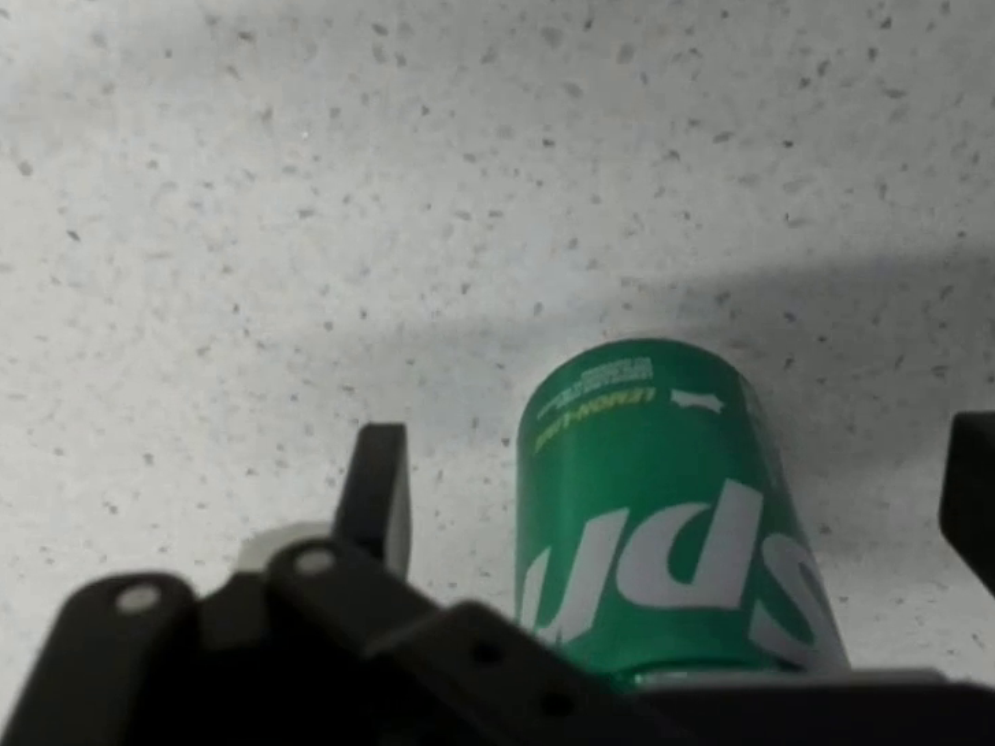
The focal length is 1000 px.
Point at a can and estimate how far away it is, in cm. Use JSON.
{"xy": [671, 592], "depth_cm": 15.5}
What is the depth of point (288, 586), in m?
0.108
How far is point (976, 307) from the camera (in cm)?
21.6
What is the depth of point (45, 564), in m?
0.265
